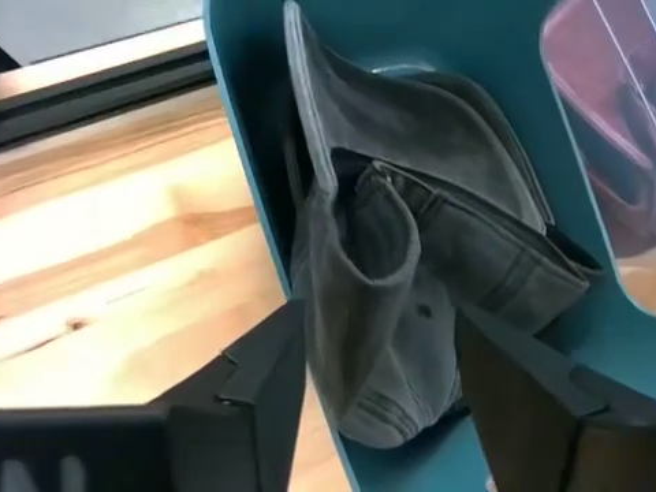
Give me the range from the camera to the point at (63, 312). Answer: 26.6 centimetres
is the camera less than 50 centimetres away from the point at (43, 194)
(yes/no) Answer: Yes
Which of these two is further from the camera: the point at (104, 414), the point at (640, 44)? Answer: The point at (640, 44)
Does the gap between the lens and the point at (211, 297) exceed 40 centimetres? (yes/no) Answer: No
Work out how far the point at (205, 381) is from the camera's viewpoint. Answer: 6.7 centimetres
